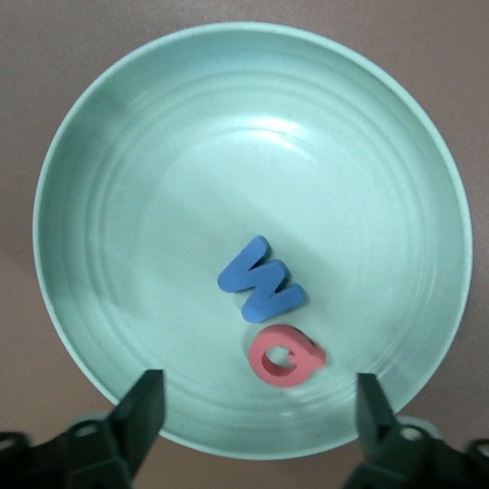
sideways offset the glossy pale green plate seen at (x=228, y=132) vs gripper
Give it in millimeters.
17 to the left
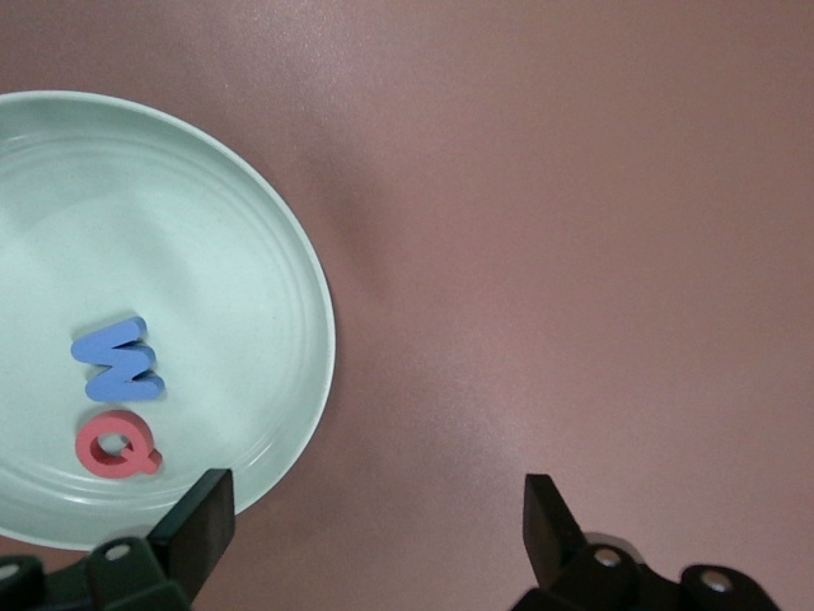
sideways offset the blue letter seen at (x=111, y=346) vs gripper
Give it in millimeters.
124 to the left
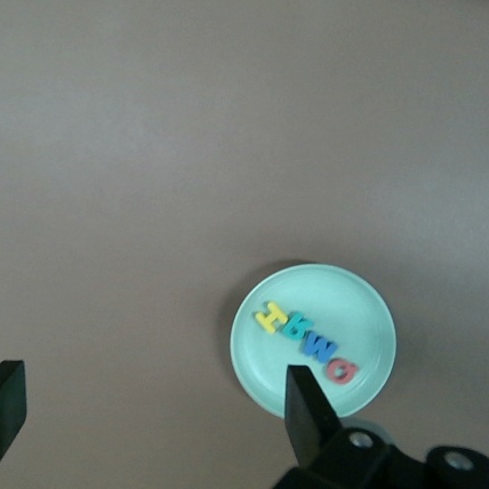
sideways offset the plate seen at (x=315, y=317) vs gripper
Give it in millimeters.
176 to the right
